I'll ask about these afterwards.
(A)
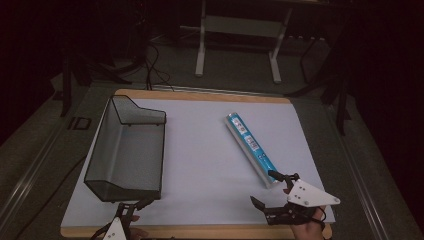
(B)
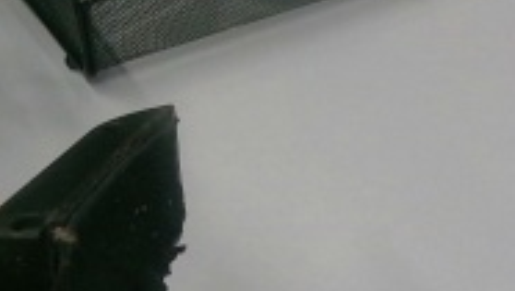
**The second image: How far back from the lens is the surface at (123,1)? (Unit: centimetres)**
35.6 cm

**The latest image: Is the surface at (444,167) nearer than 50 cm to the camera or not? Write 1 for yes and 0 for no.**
1

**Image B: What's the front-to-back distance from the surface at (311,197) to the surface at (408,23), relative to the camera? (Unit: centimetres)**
13.3 cm

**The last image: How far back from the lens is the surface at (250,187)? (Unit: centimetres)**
32.7 cm

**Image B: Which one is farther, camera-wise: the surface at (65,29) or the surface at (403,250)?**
the surface at (65,29)

